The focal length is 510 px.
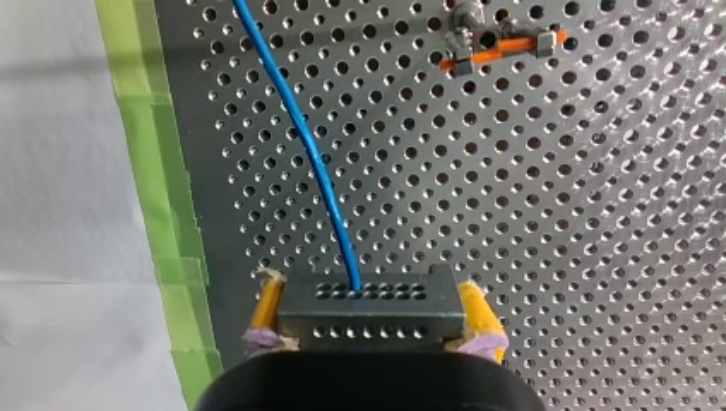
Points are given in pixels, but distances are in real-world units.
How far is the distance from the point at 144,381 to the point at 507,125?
38.4 centimetres

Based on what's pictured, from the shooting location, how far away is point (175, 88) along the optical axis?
13.88 inches

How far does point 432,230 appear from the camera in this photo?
374 millimetres

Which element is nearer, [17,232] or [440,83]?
[440,83]

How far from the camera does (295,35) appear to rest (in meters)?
0.329

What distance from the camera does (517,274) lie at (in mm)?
381

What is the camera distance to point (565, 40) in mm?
312

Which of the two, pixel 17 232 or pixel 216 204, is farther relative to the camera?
pixel 17 232

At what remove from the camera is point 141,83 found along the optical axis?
35.4cm

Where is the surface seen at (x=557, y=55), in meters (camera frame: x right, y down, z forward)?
(0.117, -0.100, 0.316)

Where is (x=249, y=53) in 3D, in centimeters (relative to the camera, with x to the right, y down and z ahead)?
(-7.6, -10.8, 33.7)

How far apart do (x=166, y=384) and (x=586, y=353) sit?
0.361 meters

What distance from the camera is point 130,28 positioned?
340 mm

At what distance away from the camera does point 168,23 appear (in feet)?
1.100

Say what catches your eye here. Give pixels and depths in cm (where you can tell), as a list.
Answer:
- dark connector (368,317)
- orange clip (500,45)
- white sheet (59,172): 40.0 cm
- blue cable (310,146)

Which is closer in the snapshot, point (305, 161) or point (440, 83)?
point (440, 83)

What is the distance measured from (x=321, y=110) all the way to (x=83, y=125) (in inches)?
7.03

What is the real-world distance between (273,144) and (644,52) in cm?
24.2
